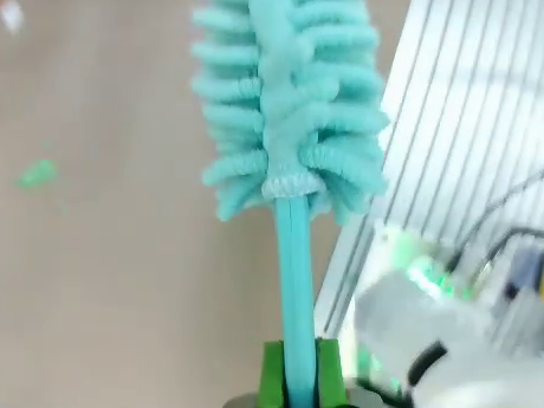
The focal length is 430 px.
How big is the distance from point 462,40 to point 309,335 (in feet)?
1.810

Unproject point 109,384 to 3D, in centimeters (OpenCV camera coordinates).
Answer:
(-18.6, 20.2, 43.3)

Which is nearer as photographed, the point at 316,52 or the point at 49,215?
the point at 316,52

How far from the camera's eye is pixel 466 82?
0.544 m

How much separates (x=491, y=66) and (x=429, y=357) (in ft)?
1.351

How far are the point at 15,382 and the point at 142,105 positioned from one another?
358mm

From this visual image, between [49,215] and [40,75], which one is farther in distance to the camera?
[49,215]

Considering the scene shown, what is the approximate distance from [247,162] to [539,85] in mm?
618

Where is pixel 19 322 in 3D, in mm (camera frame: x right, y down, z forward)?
(-280, 125, 406)

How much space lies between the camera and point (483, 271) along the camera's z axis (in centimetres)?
53.1

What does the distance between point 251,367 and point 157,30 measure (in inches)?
14.09

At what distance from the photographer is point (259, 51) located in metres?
0.124

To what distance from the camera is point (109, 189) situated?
1.278 ft

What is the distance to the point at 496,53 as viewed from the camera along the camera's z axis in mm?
539

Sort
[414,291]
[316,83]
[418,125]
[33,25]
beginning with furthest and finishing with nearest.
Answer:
[418,125]
[414,291]
[33,25]
[316,83]

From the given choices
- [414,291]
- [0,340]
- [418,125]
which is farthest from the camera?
[418,125]

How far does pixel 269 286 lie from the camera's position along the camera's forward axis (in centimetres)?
42.6

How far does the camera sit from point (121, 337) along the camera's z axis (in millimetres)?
422

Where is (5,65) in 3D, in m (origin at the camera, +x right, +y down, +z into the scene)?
(-0.261, -0.142, 0.352)

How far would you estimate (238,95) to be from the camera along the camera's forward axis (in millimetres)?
124

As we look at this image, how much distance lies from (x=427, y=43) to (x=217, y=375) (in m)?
0.497

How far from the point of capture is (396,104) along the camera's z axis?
54.4cm

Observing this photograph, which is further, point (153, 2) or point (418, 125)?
point (418, 125)
